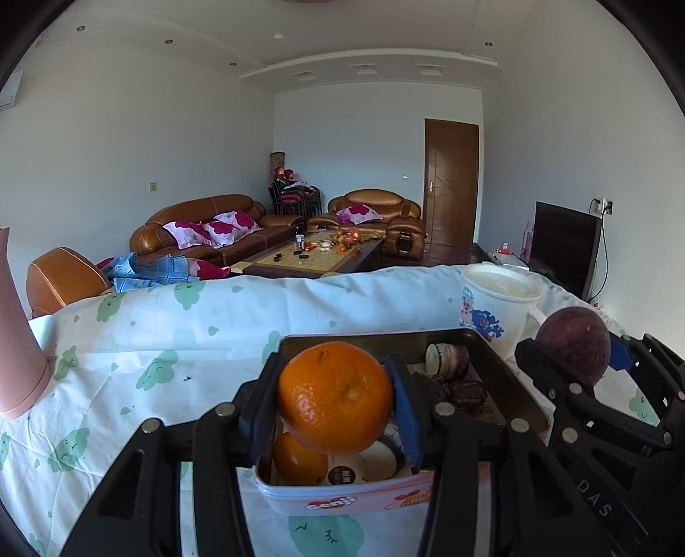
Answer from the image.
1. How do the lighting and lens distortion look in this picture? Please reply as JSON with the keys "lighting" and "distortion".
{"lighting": "soft indoor light, somewhat dim", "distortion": "wide-angle, with dark curved corners"}
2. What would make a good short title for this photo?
Gripper holding an orange in a living room
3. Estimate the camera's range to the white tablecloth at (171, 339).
1 ft from the camera.
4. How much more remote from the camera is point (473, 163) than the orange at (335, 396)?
11 ft, approximately.
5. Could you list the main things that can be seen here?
There are black grippers, fruit, an open box of snacks, a white mug, a patterned tablecloth, brown leather sofas with pink and white cushions, a low table, a television and a wooden door.
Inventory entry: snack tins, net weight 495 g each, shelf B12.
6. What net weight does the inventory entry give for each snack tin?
The entry gives a net weight of 495 g for each snack tin.
